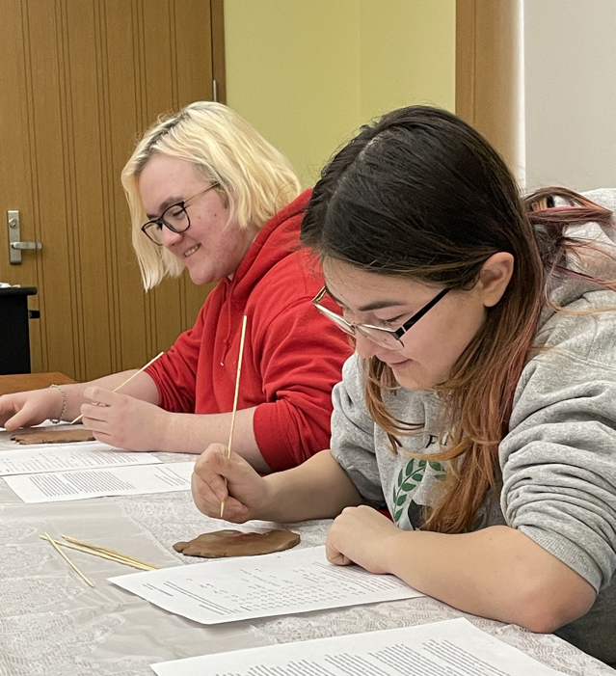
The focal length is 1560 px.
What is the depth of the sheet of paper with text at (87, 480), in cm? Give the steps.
Endpoints: (11, 489), (192, 474)
Physical size ≈ 35.1 cm
Size in the image = √((192 − 11)² + (489 − 474)²) = 182 px
Depth = focal length × physical size ÷ size in the image = 1560 × 35.1 ÷ 182 = 300.9 cm
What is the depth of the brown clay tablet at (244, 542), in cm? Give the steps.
Endpoints: (173, 547), (300, 539)
Physical size ≈ 20.8 cm
Size in the image = √((300 − 173)² + (547 − 539)²) = 127 px
Depth = focal length × physical size ÷ size in the image = 1560 × 20.8 ÷ 127 = 255.5 cm
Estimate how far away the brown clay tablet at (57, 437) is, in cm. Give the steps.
Endpoints: (10, 437), (92, 434)
Physical size ≈ 17.8 cm
Size in the image = √((92 − 10)² + (437 − 434)²) = 82 px
Depth = focal length × physical size ÷ size in the image = 1560 × 17.8 ÷ 82 = 338.6 cm
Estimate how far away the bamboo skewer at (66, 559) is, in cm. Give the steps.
Endpoints: (43, 533), (94, 586)
Physical size ≈ 11.3 cm
Size in the image = √((94 − 43)² + (586 − 533)²) = 74 px
Depth = focal length × physical size ÷ size in the image = 1560 × 11.3 ÷ 74 = 238.2 cm
